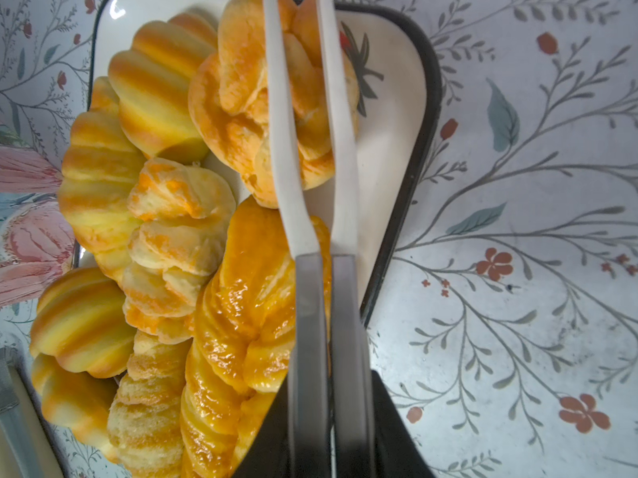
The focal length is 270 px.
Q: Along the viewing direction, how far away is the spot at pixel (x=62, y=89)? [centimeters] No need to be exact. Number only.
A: 27
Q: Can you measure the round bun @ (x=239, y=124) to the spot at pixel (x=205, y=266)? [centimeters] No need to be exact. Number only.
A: 9
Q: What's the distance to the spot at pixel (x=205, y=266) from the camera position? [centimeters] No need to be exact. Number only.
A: 17
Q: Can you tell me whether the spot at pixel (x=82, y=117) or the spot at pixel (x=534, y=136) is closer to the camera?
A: spot at pixel (x=534, y=136)
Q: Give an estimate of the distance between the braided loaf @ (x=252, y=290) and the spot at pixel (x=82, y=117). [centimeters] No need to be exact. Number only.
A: 18
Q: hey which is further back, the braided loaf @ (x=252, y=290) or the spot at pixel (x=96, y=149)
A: spot at pixel (x=96, y=149)
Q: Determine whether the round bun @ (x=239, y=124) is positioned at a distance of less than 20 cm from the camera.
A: yes
